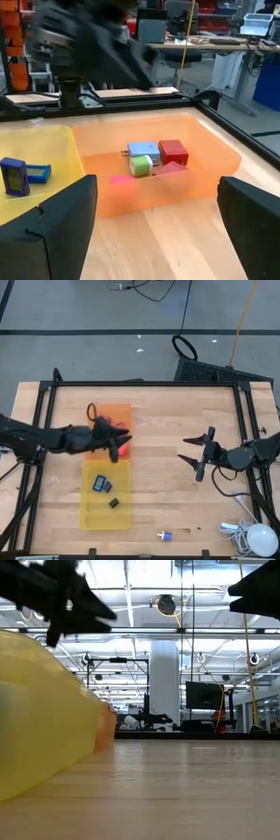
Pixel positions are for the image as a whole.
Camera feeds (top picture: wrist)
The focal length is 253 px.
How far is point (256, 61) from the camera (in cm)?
296.5
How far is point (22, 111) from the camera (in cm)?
60.6
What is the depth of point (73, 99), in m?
0.650
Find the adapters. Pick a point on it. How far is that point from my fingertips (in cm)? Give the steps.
Where the fingertips would meet: at (156, 184), depth ≈ 10.9 cm
Adapters: at (156, 156), depth ≈ 47.9 cm
Ahead = object depth - fingertip depth = 47.9 - 10.9 = 37.0 cm
Right of the fingertips ≈ 3.6 cm
Down from the fingertips ≈ 0.9 cm
Straight-line distance = √(ahead² + right² + down²) = √(37.0² + 3.6² + 0.9²) = 37.2 cm
